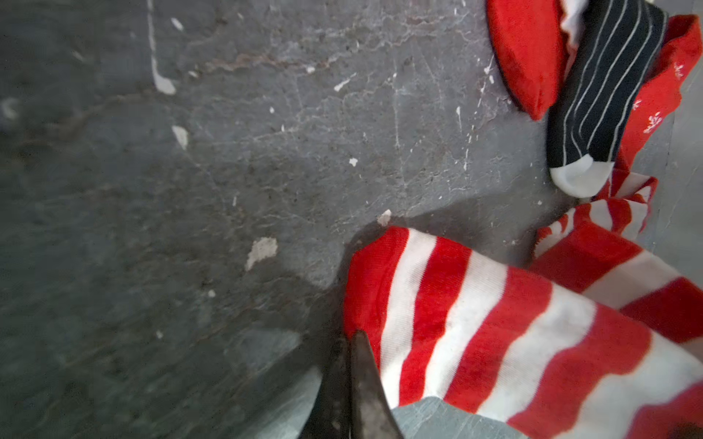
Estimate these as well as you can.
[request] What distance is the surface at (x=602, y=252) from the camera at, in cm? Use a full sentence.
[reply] The surface at (x=602, y=252) lies at roughly 15.0 centimetres from the camera.
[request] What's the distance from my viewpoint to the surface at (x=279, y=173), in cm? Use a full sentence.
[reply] The range from the camera to the surface at (x=279, y=173) is 8.2 centimetres.
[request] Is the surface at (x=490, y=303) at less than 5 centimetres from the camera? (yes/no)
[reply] No
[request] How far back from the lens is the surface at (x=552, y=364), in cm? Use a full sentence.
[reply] The z-distance from the camera to the surface at (x=552, y=364) is 11.2 centimetres.
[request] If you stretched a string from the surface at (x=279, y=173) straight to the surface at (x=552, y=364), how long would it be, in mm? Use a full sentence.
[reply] The straight-line distance between the surface at (x=279, y=173) and the surface at (x=552, y=364) is 143 millimetres.
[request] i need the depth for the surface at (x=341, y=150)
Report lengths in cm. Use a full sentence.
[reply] The surface at (x=341, y=150) sits 9.2 centimetres from the camera.
